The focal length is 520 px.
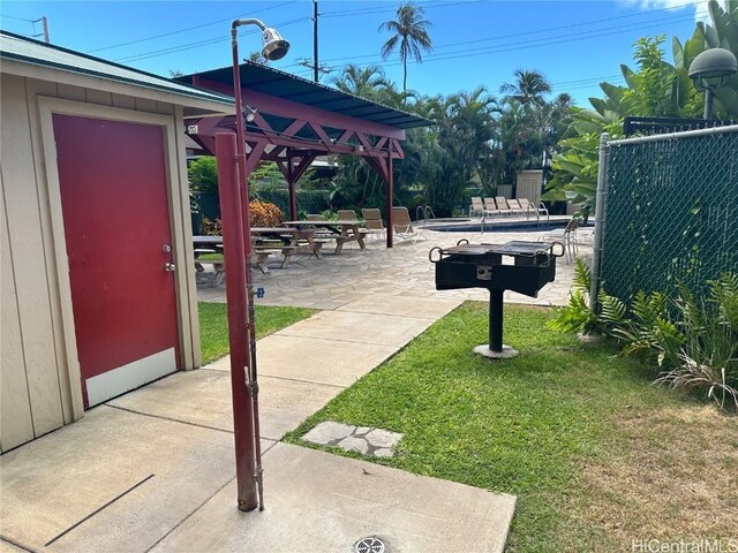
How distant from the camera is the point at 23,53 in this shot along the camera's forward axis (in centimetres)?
288

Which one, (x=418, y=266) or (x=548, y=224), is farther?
(x=548, y=224)

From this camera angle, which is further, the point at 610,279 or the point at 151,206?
the point at 610,279

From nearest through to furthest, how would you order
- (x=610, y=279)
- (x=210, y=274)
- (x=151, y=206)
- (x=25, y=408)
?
(x=25, y=408) < (x=151, y=206) < (x=610, y=279) < (x=210, y=274)

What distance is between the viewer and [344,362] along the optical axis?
15.2 feet

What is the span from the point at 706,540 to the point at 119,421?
335cm

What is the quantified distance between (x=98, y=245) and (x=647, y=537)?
3.64m

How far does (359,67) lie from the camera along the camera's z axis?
24500 mm

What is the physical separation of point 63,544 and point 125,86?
2684 millimetres

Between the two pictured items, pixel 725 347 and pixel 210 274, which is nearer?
pixel 725 347

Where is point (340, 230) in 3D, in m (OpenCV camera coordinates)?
(-0.77, -1.24, 14.21)

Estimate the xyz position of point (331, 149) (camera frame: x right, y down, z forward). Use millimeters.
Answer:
(-854, -2904, 11891)

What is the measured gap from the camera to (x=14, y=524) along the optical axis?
7.95ft

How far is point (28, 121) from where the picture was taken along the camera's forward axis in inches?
122

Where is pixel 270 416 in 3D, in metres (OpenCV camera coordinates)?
(-0.67, 0.95, 3.54)

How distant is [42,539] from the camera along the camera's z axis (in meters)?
2.31

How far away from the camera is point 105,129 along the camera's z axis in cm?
365

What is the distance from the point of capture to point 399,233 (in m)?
15.3

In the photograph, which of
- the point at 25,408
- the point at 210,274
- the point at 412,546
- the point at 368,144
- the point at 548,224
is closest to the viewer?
the point at 412,546

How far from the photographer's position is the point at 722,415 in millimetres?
3289

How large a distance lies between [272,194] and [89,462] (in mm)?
18217

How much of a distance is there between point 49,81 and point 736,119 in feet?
25.6

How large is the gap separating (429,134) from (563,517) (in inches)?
938
